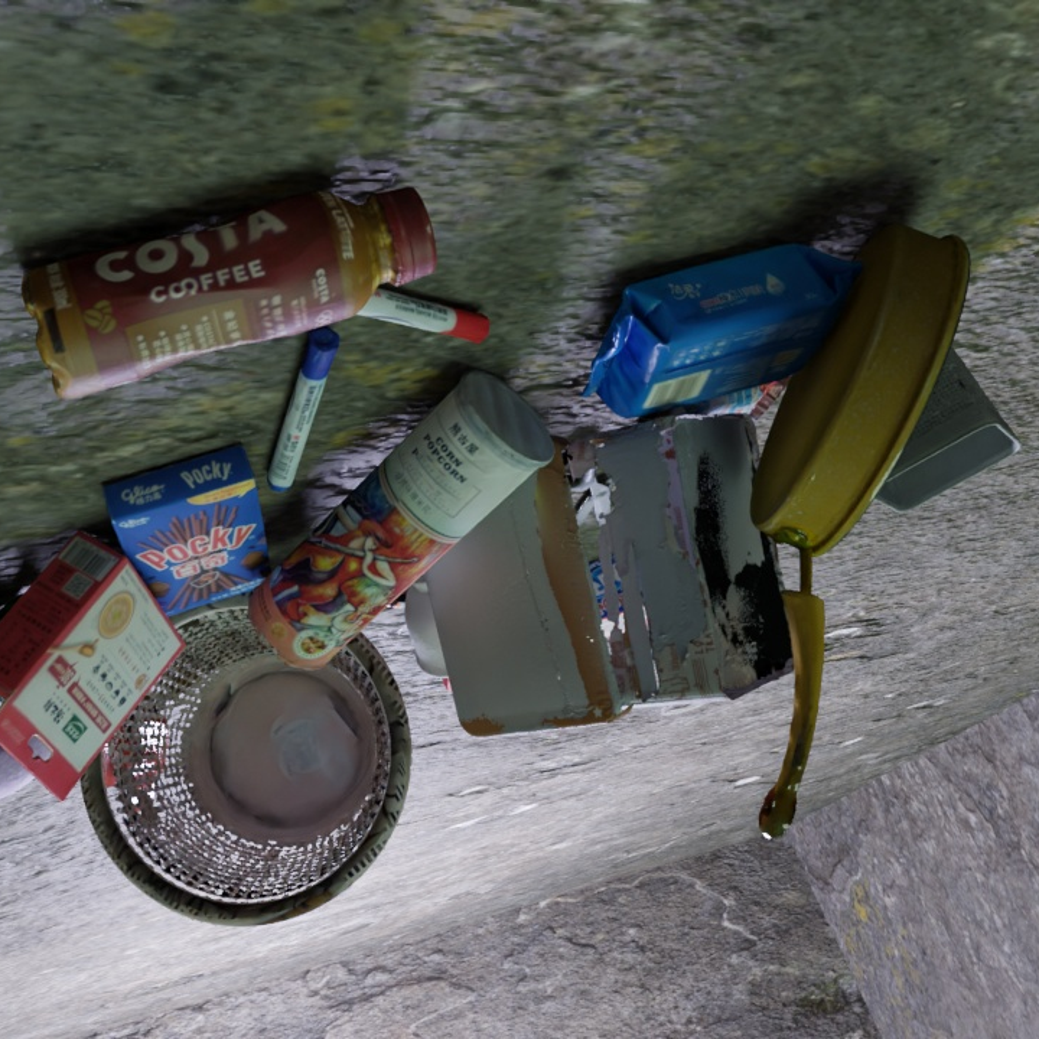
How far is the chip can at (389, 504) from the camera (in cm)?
81.2
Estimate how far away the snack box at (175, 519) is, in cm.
81.6
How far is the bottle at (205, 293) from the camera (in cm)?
57.7
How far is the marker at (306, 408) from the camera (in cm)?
73.8
